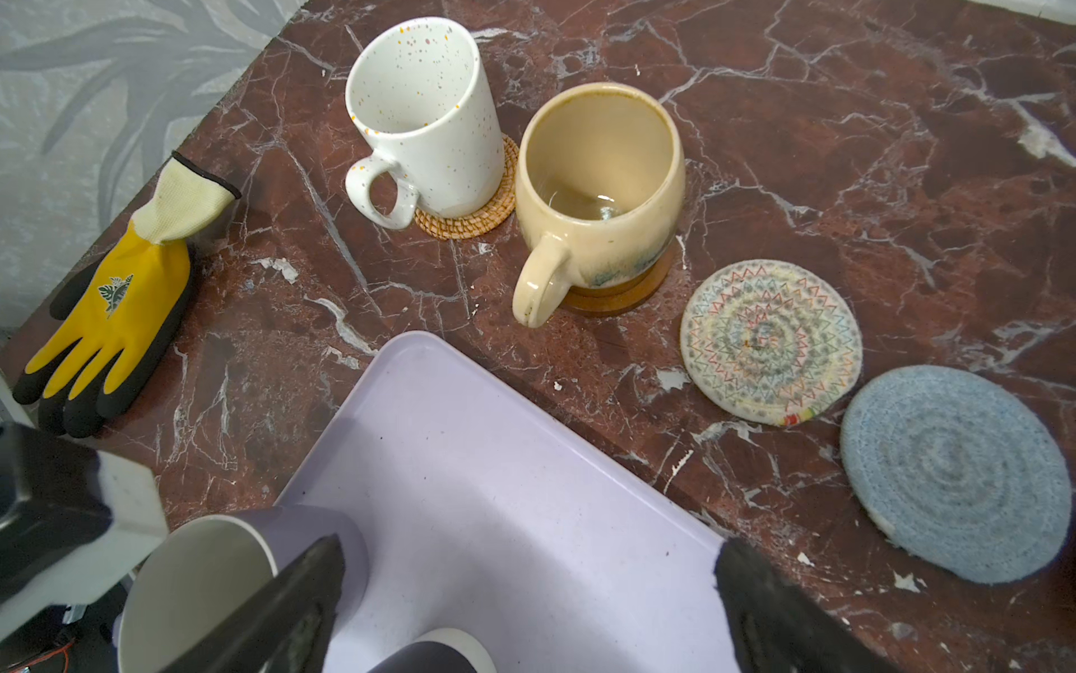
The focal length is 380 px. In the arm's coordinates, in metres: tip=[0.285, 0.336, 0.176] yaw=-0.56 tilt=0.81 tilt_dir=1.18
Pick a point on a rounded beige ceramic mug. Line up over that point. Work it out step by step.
Rounded beige ceramic mug: at (599, 174)
Where the gripper would land: (571, 509)
Gap right in the image ≈ 0.031 m
Gap up in the image ≈ 0.207 m
Image right, in the arm's axes = (cos(yaw), sin(yaw)) = (cos(-0.56), sin(-0.56)) = (0.847, -0.531)
Image up, in the arm's axes = (-sin(yaw), cos(yaw)) = (0.531, 0.847)
Move = gap right * image right + gap up * image up = 0.031 * (0.847, -0.531) + 0.207 * (0.531, 0.847) = (0.136, 0.159) m
Goal = tip + move = (0.285, 0.336) + (0.136, 0.159) = (0.421, 0.495) m
Length of the move = sqrt(0.136^2 + 0.159^2) = 0.209 m
Already lined up (within 0.02 m)? 0.209 >= 0.02, so no
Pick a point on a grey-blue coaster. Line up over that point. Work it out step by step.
Grey-blue coaster: at (954, 464)
Where the gripper would land: (571, 509)
Gap right in the image ≈ 0.217 m
Gap up in the image ≈ 0.026 m
Image right, in the arm's axes = (cos(yaw), sin(yaw)) = (cos(-0.56), sin(-0.56)) = (0.847, -0.531)
Image up, in the arm's axes = (-sin(yaw), cos(yaw)) = (0.531, 0.847)
Move = gap right * image right + gap up * image up = 0.217 * (0.847, -0.531) + 0.026 * (0.531, 0.847) = (0.198, -0.093) m
Goal = tip + move = (0.285, 0.336) + (0.198, -0.093) = (0.483, 0.243) m
Length of the move = sqrt(0.198^2 + (-0.093)^2) = 0.219 m
Already lined up (within 0.02 m)? 0.219 >= 0.02, so no
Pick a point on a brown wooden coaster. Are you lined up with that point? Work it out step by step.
Brown wooden coaster: at (614, 300)
Where the gripper would land: (571, 509)
Gap right in the image ≈ 0.036 m
Gap up in the image ≈ 0.130 m
Image right, in the arm's axes = (cos(yaw), sin(yaw)) = (cos(-0.56), sin(-0.56)) = (0.847, -0.531)
Image up, in the arm's axes = (-sin(yaw), cos(yaw)) = (0.531, 0.847)
Move = gap right * image right + gap up * image up = 0.036 * (0.847, -0.531) + 0.130 * (0.531, 0.847) = (0.100, 0.091) m
Goal = tip + move = (0.285, 0.336) + (0.100, 0.091) = (0.385, 0.427) m
Length of the move = sqrt(0.100^2 + 0.091^2) = 0.135 m
Lined up (within 0.02 m)? 0.135 >= 0.02, so no
